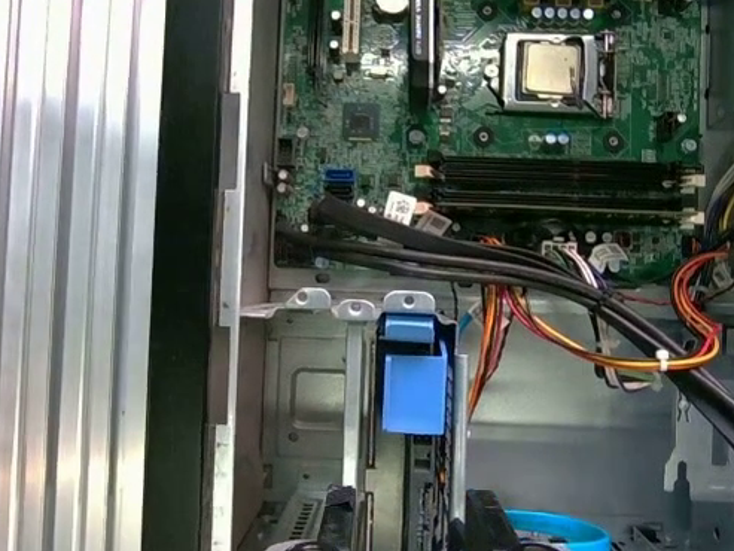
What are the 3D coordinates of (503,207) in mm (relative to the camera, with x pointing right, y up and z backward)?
(71, 35, -304)

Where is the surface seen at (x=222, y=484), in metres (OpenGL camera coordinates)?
(-0.047, -0.068, -0.192)

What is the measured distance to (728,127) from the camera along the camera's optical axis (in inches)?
13.41

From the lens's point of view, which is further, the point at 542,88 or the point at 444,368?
the point at 542,88

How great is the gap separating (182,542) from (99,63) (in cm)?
30.5

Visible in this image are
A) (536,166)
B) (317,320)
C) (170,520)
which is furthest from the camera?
(317,320)

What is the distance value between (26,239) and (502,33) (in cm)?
31.4

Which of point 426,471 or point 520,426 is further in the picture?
point 520,426

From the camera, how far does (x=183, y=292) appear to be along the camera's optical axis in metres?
0.18

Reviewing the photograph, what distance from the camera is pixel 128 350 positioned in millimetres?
362

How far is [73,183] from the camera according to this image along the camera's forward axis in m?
0.37

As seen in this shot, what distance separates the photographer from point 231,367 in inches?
7.57

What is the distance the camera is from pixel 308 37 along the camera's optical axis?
1.125 feet

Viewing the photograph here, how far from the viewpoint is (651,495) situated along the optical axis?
1.133 ft

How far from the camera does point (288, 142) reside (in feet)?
1.11

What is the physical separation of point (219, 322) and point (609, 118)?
262 millimetres

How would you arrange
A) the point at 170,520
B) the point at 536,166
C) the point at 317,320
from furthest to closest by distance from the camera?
the point at 317,320, the point at 536,166, the point at 170,520

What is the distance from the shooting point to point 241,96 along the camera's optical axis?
0.637 feet

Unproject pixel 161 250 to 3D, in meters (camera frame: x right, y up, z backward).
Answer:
(-0.064, 0.008, -0.186)

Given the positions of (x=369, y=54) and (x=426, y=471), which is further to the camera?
(x=369, y=54)

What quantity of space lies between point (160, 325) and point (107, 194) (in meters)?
0.21

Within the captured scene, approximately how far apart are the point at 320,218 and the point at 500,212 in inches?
3.86
